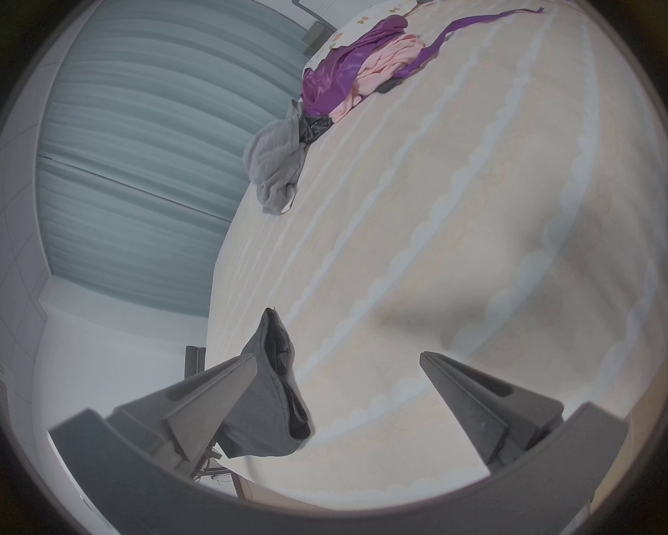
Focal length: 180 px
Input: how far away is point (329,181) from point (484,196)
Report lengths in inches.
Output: approx. 8.4 in
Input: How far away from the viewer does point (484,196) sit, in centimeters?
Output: approx. 9.9 cm
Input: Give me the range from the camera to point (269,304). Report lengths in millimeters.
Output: approx. 310 mm
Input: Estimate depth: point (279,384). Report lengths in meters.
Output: approx. 0.194 m
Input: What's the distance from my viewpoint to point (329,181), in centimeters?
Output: approx. 26.1 cm
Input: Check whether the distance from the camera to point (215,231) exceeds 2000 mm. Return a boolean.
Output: false
